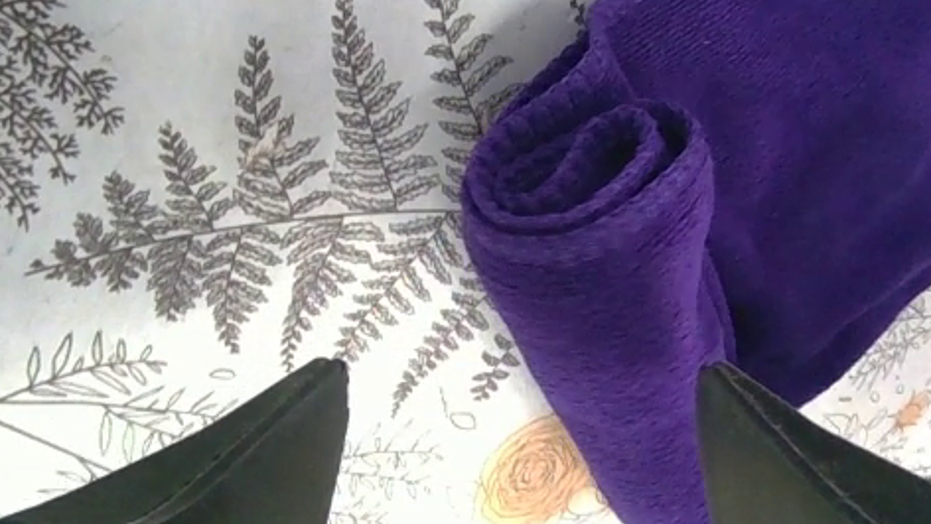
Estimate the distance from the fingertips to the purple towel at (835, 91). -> 122 millimetres
